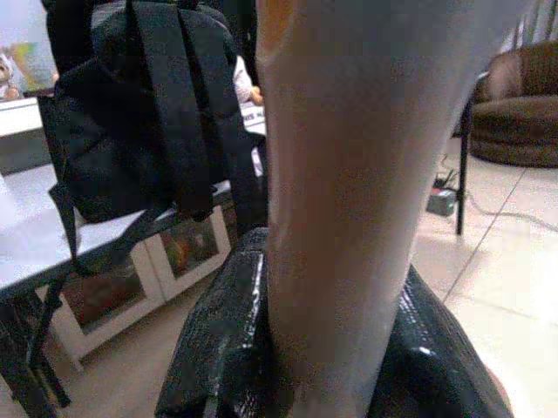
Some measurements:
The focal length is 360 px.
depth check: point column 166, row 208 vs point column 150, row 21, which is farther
point column 166, row 208
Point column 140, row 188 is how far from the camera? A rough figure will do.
455 mm
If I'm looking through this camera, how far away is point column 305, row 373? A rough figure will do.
57 mm
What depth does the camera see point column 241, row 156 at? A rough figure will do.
454 mm
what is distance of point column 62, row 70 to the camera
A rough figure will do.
433 mm
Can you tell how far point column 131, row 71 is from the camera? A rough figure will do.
394 mm
